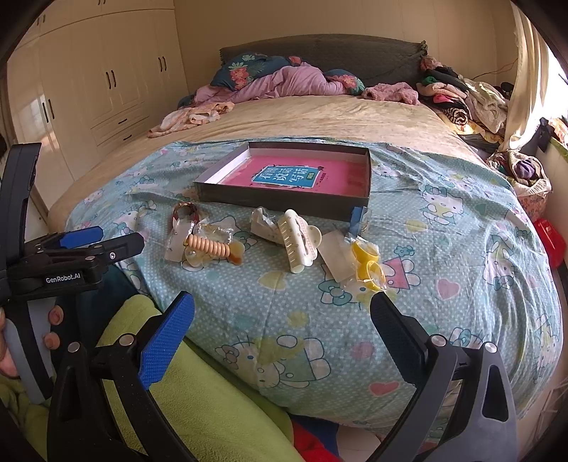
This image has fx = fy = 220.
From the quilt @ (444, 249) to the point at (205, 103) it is 169 cm.
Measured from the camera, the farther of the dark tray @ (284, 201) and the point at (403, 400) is the dark tray @ (284, 201).
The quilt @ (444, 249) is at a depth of 24 cm.
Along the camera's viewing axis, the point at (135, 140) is 109 cm out.
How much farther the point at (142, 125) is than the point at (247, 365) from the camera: 170 cm.
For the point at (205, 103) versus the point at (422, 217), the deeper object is the point at (205, 103).
